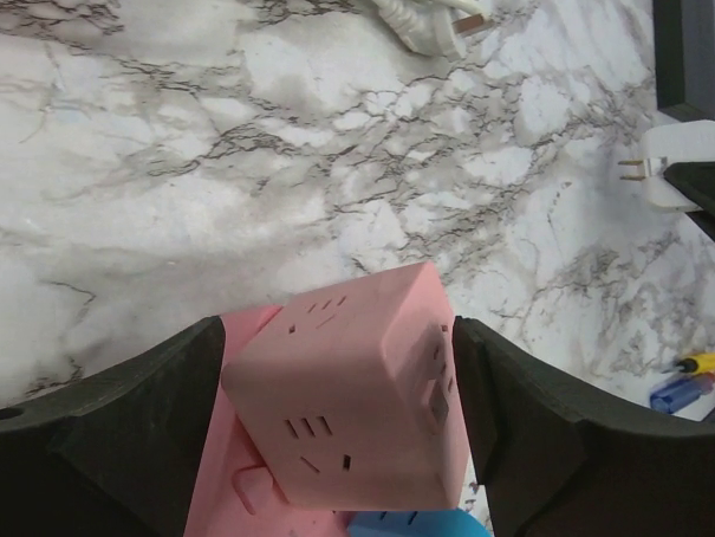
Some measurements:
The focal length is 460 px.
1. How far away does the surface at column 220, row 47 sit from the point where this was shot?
20.1 centimeters
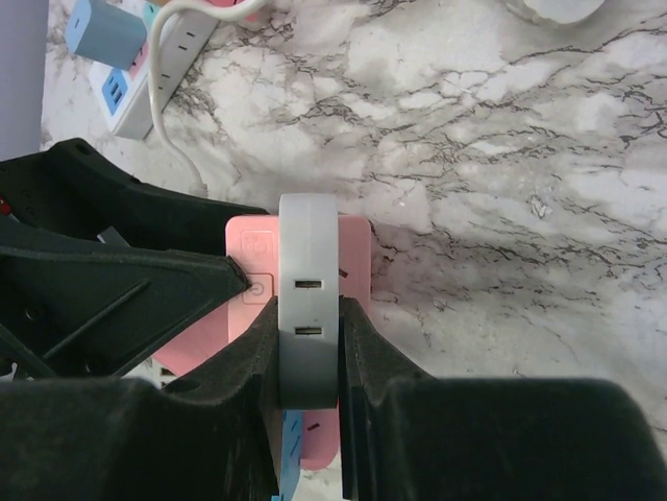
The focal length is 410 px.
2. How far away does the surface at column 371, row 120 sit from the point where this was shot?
24.0 centimeters
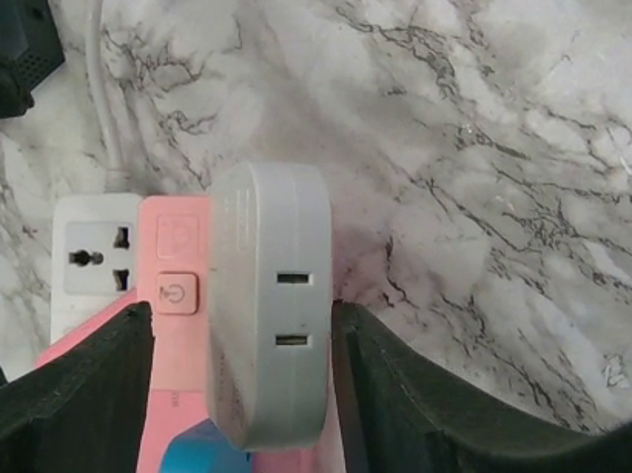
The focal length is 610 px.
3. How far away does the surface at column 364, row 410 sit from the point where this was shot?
10.3 centimeters
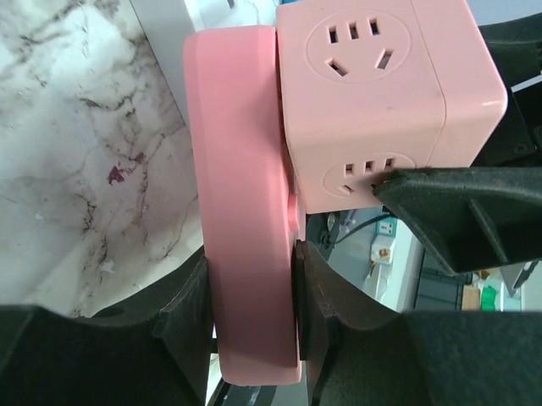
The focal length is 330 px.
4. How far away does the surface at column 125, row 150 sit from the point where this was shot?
16.5 centimeters
